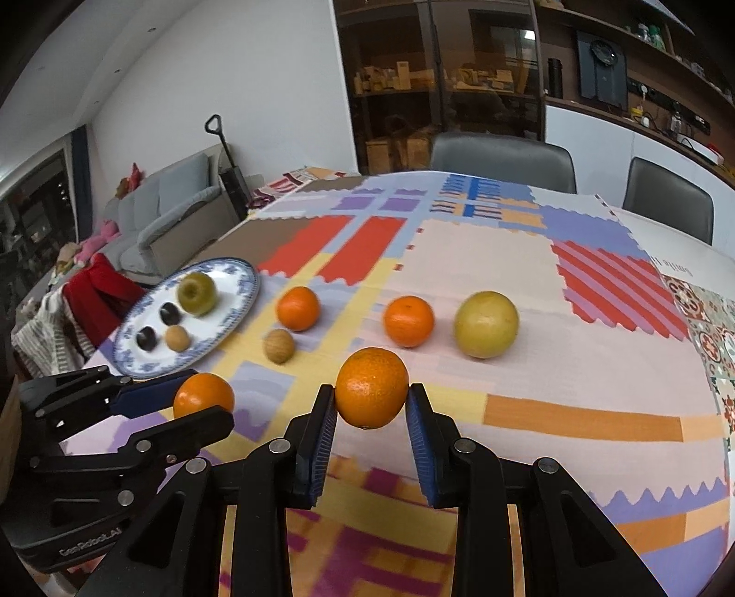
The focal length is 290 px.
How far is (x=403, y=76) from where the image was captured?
986 millimetres

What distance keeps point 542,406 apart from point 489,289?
0.445ft

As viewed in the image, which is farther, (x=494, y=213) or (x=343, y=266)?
(x=494, y=213)

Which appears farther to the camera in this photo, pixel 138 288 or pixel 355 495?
pixel 138 288

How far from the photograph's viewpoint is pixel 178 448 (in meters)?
0.09

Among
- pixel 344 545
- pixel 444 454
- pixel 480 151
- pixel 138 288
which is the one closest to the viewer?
pixel 444 454

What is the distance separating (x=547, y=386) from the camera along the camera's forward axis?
0.570ft

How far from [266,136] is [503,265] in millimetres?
1907

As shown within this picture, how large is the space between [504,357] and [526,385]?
0.098ft

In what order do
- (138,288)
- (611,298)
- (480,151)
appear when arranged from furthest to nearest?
(480,151) > (138,288) > (611,298)

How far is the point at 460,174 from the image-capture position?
2.025ft

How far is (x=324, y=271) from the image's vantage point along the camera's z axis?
33.1cm

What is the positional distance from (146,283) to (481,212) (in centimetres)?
231.8

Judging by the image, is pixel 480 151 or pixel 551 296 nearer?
pixel 551 296

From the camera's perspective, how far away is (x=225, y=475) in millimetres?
65

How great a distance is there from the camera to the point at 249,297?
0.950 ft

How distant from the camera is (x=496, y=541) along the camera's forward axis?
3.9cm

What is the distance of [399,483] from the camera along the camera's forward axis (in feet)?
0.46

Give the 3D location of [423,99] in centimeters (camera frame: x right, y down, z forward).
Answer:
(24.5, -90.3, 104.0)

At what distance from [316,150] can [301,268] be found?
61.53 inches

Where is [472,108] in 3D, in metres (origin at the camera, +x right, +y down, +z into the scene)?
(0.451, -0.844, 0.991)

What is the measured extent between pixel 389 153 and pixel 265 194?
0.69 m

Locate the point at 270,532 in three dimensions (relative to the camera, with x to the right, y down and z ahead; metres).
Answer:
(-0.022, 0.050, 0.044)
